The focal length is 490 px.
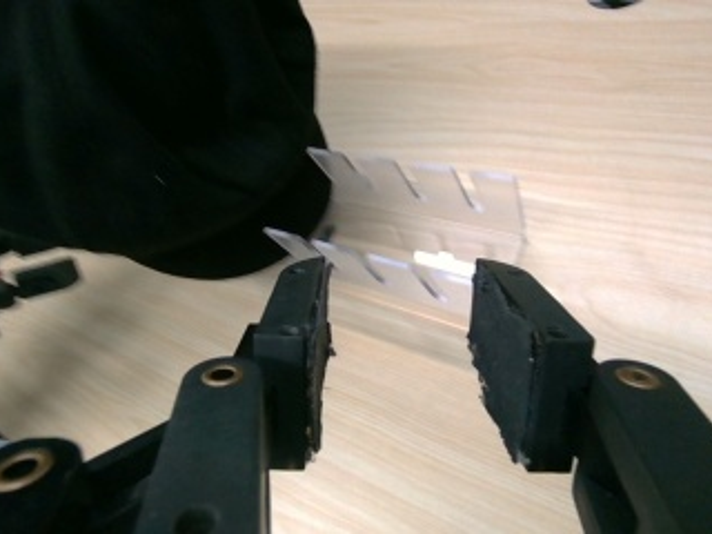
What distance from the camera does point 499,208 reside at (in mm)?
298

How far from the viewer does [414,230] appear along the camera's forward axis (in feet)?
1.161

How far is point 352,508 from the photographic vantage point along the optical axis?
290 mm

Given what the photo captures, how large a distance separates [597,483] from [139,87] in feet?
0.757

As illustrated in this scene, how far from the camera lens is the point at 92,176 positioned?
0.222 meters

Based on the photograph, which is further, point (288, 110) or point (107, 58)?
point (288, 110)

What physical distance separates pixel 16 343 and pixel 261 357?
1.728 feet

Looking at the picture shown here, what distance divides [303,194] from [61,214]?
0.530ft

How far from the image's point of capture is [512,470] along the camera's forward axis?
0.869 ft

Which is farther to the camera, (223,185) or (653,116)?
(653,116)

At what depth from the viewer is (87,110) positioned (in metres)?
0.206

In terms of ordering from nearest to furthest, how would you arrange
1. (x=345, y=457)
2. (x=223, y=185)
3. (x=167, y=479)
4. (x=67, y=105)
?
1. (x=167, y=479)
2. (x=67, y=105)
3. (x=223, y=185)
4. (x=345, y=457)

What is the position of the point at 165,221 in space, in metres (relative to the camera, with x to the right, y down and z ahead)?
(-0.099, -0.024, 0.252)

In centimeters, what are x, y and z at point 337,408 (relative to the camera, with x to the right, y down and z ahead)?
(-1.3, 9.4, 32.1)

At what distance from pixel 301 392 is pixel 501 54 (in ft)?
1.289

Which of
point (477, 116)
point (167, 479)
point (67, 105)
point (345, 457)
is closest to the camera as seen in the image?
point (167, 479)

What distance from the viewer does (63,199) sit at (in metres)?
0.219

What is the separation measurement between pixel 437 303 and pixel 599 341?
0.314 feet

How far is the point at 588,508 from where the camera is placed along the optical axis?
0.068 m

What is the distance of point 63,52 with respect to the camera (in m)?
0.195

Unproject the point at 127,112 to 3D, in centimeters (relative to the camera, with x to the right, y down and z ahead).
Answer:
(-10.3, -7.0, 21.8)

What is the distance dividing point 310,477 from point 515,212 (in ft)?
0.690

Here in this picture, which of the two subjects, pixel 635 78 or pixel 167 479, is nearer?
pixel 167 479
